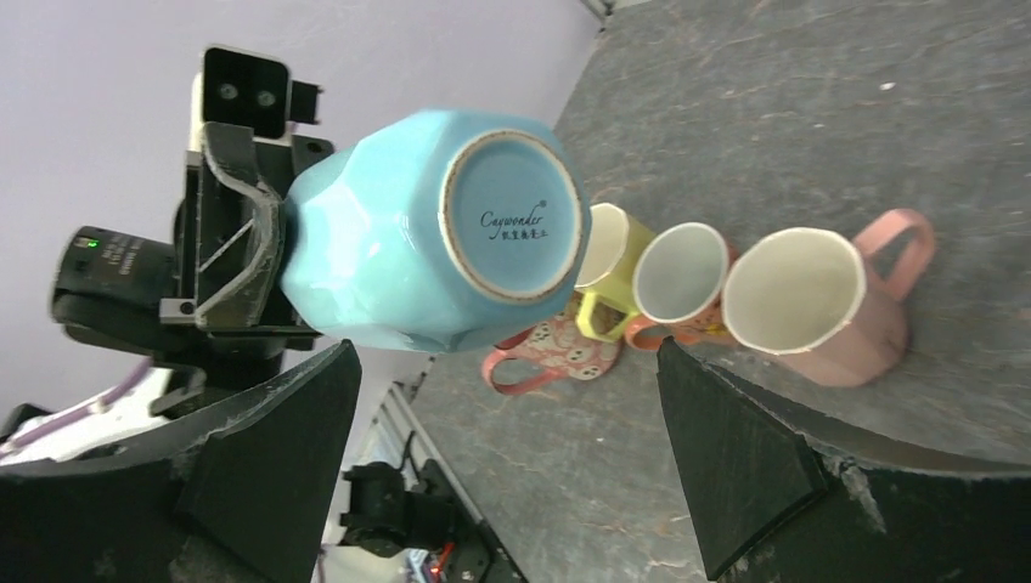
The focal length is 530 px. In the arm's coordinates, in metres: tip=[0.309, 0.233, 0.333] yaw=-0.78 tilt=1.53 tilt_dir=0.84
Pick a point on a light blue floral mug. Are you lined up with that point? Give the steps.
Light blue floral mug: at (441, 211)
Where the gripper would land, going straight down: (507, 352)
Offset right in the image ≈ 0.018 m, after correcting for the viewing angle (in raw pixels, the point is left of the landing spot)
Offset up in the image ≈ 0.017 m
Image right, in the arm's axes = (cos(yaw), sin(yaw)) = (cos(-0.78), sin(-0.78)) = (0.711, -0.703)
Image up, in the arm's axes = (-sin(yaw), cos(yaw)) = (0.703, 0.711)
Move = offset right · image right + offset up · image up = 0.018 · (0.711, -0.703) + 0.017 · (0.703, 0.711) = (0.025, -0.001) m
Goal = tip + move = (0.309, 0.233) + (0.025, -0.001) = (0.334, 0.232) m
Length of the move = √(0.025² + (-0.001)²) = 0.025 m
Lined up (within 0.02 m)? 0.025 ≥ 0.02, so no
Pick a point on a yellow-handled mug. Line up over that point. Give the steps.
Yellow-handled mug: at (620, 237)
Where the gripper would land, going straight down: (507, 352)
Offset right in the image ≈ -0.089 m, after correcting for the viewing angle (in raw pixels, the point is right of the landing spot)
Offset up in the image ≈ 0.225 m
Image right, in the arm's axes = (cos(yaw), sin(yaw)) = (cos(-0.78), sin(-0.78)) = (0.711, -0.703)
Image up, in the arm's axes = (-sin(yaw), cos(yaw)) = (0.703, 0.711)
Move = offset right · image right + offset up · image up = -0.089 · (0.711, -0.703) + 0.225 · (0.703, 0.711) = (0.095, 0.223) m
Goal = tip + move = (0.309, 0.233) + (0.095, 0.223) = (0.404, 0.456) m
Length of the move = √(0.095² + 0.223²) = 0.242 m
Lined up already (within 0.02 m)? 0.242 ≥ 0.02, so no
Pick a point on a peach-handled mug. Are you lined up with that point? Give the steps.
Peach-handled mug: at (813, 312)
Where the gripper would land, going straight down: (507, 352)
Offset right in the image ≈ 0.024 m
Offset up in the image ≈ 0.107 m
Image right, in the arm's axes = (cos(yaw), sin(yaw)) = (cos(-0.78), sin(-0.78)) = (0.711, -0.703)
Image up, in the arm's axes = (-sin(yaw), cos(yaw)) = (0.703, 0.711)
Move = offset right · image right + offset up · image up = 0.024 · (0.711, -0.703) + 0.107 · (0.703, 0.711) = (0.092, 0.059) m
Goal = tip + move = (0.309, 0.233) + (0.092, 0.059) = (0.401, 0.292) m
Length of the move = √(0.092² + 0.059²) = 0.109 m
Lined up (within 0.02 m)? 0.109 ≥ 0.02, so no
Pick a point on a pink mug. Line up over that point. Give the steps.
Pink mug: at (570, 355)
Where the gripper would land, going straight down: (507, 352)
Offset right in the image ≈ -0.198 m, after correcting for the viewing angle (in raw pixels, the point is right of the landing spot)
Offset up in the image ≈ 0.174 m
Image right, in the arm's axes = (cos(yaw), sin(yaw)) = (cos(-0.78), sin(-0.78)) = (0.711, -0.703)
Image up, in the arm's axes = (-sin(yaw), cos(yaw)) = (0.703, 0.711)
Move = offset right · image right + offset up · image up = -0.198 · (0.711, -0.703) + 0.174 · (0.703, 0.711) = (-0.018, 0.263) m
Goal = tip + move = (0.309, 0.233) + (-0.018, 0.263) = (0.291, 0.496) m
Length of the move = √((-0.018)² + 0.263²) = 0.264 m
Lined up already (within 0.02 m)? 0.264 ≥ 0.02, so no
